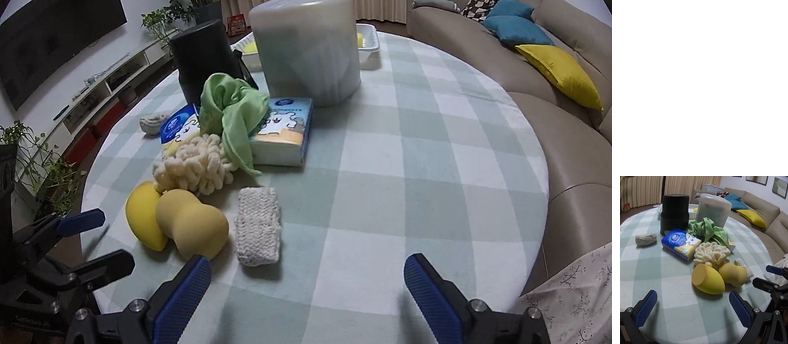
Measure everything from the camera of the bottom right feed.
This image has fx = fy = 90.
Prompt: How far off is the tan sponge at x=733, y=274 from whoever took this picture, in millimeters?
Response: Roughly 128 millimeters

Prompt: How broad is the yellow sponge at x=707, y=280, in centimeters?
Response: Roughly 3.6 centimeters

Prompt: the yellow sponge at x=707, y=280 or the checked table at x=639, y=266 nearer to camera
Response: The yellow sponge

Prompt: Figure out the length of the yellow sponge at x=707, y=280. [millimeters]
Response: Roughly 57 millimeters

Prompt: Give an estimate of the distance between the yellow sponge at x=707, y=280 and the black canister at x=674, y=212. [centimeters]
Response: Roughly 17.1 centimeters

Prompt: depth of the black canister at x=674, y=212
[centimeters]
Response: Roughly 17.6 centimeters

